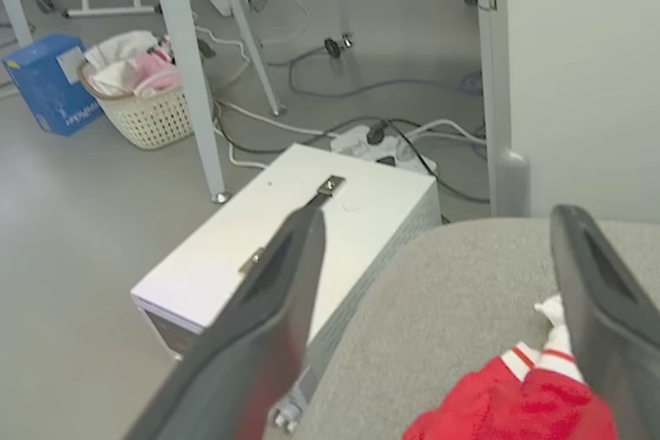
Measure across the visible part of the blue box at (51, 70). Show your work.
Real span ≈ 21.4 cm
Edges: (36, 40), (80, 127)
Span in pixels = √((80 − 36)² + (127 − 40)²) = 97 px
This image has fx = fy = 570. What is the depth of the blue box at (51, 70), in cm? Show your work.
Distance = focal length × real span / span in pixels = 570 × 21.4 / 97 = 125.8 cm
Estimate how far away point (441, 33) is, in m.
1.551
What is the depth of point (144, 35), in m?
1.349
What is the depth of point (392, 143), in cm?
110.1
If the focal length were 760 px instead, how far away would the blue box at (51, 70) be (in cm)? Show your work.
Distance = focal length × real span / span in pixels = 760 × 21.4 / 97 = 167.7 cm
